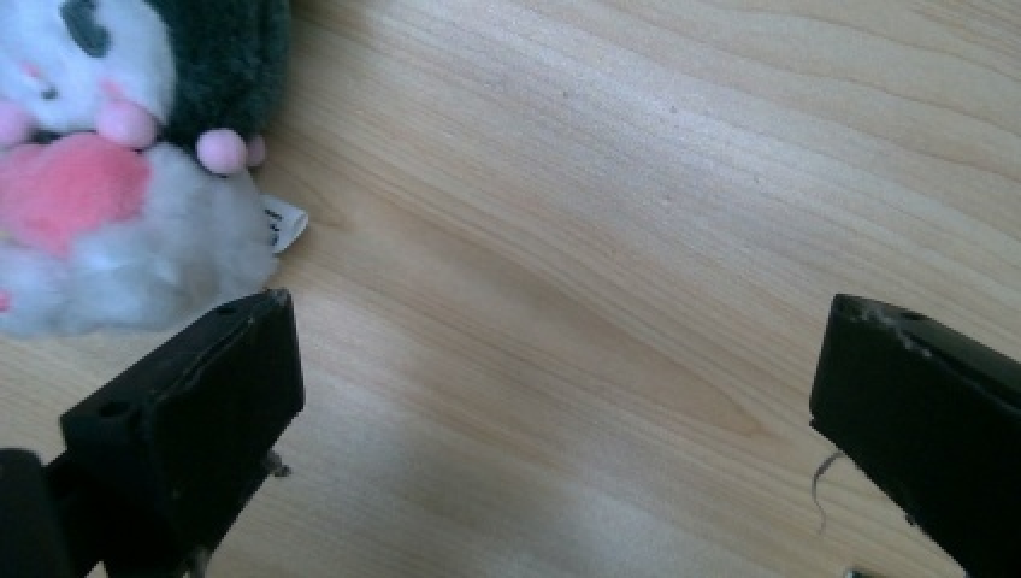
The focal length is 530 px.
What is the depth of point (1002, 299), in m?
0.17
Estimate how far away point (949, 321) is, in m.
0.17
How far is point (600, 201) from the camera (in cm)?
15.8
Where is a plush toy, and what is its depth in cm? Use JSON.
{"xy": [136, 244], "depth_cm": 10.2}
